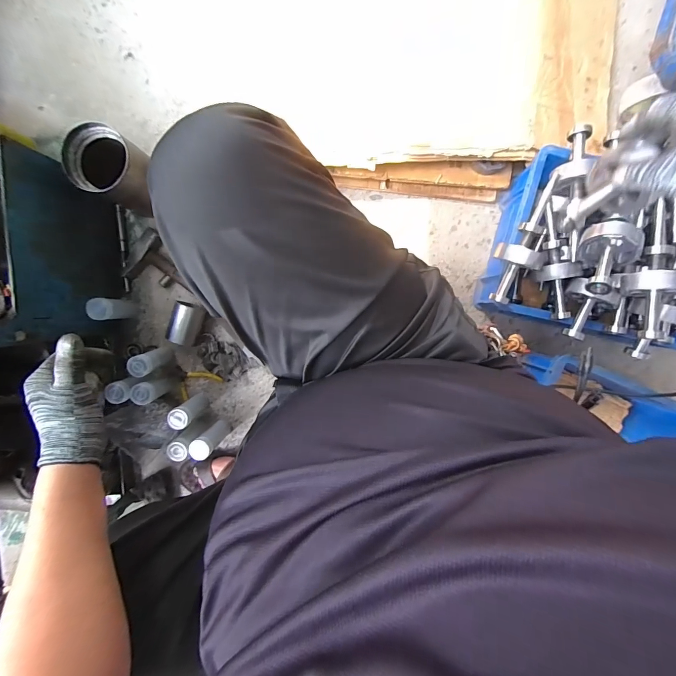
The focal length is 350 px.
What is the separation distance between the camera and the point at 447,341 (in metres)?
0.36

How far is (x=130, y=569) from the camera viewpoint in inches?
15.44

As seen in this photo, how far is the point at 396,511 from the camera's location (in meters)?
0.22

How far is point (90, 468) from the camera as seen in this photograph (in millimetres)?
384

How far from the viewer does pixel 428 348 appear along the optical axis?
0.36 meters

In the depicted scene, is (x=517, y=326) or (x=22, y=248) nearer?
(x=22, y=248)

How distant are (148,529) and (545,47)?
3.405 ft

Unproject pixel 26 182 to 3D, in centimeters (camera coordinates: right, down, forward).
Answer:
(-50.2, -25.0, 55.8)

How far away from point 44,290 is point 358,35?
794mm

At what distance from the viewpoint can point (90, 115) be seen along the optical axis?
0.73 m

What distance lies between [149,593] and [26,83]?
1046 millimetres

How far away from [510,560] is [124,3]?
1153 mm

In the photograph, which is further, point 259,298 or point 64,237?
point 64,237

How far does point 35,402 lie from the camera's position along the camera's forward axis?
0.38m

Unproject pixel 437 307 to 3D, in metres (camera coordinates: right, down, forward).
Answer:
(0.111, -0.033, 0.384)

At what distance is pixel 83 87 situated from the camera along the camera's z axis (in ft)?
2.45

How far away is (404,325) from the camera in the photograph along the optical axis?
1.145 feet

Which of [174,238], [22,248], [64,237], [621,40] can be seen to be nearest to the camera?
[174,238]

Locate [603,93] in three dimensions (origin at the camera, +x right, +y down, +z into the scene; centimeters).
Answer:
(54.1, -49.7, 70.5)

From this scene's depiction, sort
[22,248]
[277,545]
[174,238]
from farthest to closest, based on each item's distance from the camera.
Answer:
[22,248]
[174,238]
[277,545]

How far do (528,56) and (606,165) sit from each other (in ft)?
1.44

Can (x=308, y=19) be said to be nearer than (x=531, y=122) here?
No

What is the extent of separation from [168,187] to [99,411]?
0.28 metres
